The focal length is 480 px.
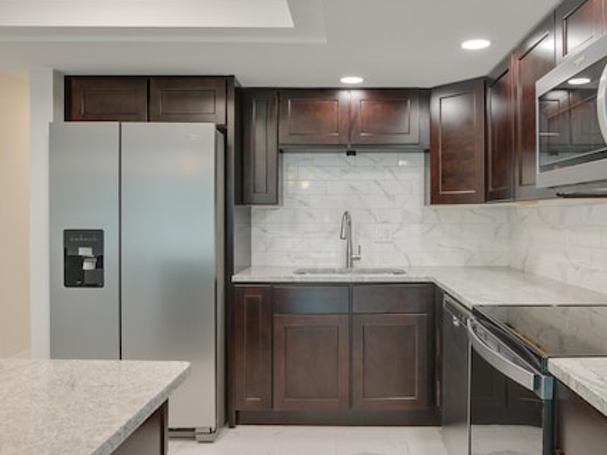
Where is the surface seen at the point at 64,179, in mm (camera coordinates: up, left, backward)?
(275, 1324, -2844)

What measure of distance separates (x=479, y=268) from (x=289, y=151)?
1553 mm

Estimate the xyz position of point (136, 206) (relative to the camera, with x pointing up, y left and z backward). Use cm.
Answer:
(12, 92, -280)

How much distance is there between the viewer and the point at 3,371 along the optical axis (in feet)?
4.03

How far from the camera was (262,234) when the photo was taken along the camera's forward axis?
138 inches

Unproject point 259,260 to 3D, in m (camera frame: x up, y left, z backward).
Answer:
(-0.23, 0.31, -3.52)

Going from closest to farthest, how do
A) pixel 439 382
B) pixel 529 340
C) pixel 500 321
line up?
pixel 529 340
pixel 500 321
pixel 439 382

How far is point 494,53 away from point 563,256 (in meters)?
1.14

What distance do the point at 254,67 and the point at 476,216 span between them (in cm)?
182

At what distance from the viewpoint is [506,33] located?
2121 millimetres

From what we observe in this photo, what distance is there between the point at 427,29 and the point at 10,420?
2.03 m

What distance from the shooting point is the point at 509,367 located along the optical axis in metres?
1.40

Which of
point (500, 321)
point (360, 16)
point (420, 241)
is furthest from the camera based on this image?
point (420, 241)

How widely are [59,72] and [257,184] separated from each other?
4.39ft

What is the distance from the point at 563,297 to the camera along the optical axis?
2048 millimetres

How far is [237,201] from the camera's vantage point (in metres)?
3.11

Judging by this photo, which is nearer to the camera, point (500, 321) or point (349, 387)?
point (500, 321)

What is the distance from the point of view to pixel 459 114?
2920 mm

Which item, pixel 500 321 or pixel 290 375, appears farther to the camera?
pixel 290 375

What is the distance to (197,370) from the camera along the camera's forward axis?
9.24 ft

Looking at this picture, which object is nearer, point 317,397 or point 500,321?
point 500,321

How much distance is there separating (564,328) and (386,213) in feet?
6.48

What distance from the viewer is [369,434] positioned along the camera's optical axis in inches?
112
